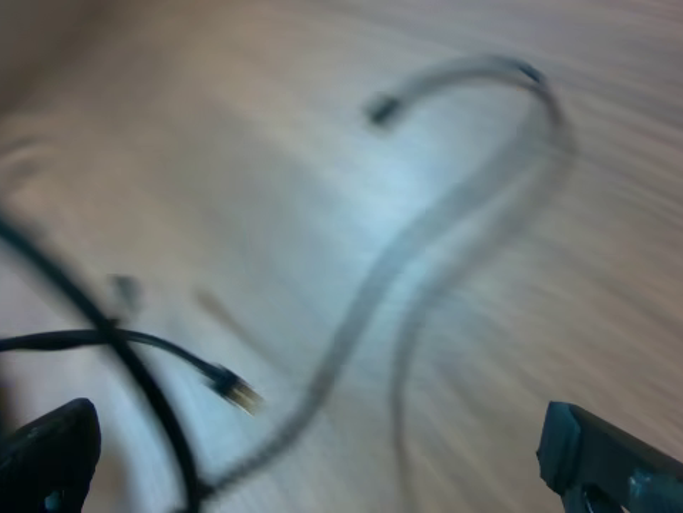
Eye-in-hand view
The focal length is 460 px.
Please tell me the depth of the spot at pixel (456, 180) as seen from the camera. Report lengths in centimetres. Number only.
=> 31.2
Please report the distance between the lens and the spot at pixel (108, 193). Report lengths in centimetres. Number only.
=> 48.3
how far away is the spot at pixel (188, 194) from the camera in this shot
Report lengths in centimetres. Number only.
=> 42.5
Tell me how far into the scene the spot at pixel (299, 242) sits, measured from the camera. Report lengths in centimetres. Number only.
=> 34.8
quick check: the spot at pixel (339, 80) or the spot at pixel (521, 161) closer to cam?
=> spot at pixel (521, 161)
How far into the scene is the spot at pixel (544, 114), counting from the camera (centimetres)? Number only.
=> 30.3
